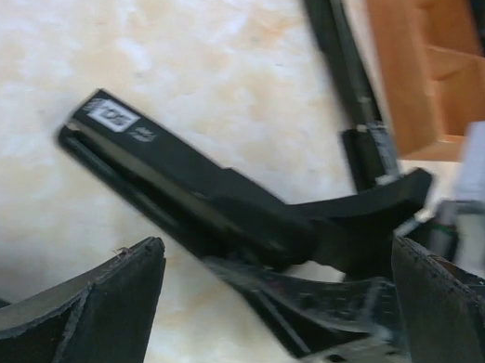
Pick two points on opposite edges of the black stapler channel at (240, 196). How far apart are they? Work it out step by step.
Real size ~ 17.8 cm
Endpoints: (72, 154), (391, 234)
Apparent size = sqrt((391 - 72)**2 + (234 - 154)**2) = 329 px
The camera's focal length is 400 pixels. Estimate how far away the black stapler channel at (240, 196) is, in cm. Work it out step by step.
Depth = focal length * real size / apparent size = 400 * 17.8 / 329 = 21.6 cm
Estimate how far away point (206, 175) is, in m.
0.204
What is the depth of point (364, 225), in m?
0.204
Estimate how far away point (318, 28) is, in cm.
33.9
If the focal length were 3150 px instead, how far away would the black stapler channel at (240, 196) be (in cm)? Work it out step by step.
Depth = focal length * real size / apparent size = 3150 * 17.8 / 329 = 170.4 cm
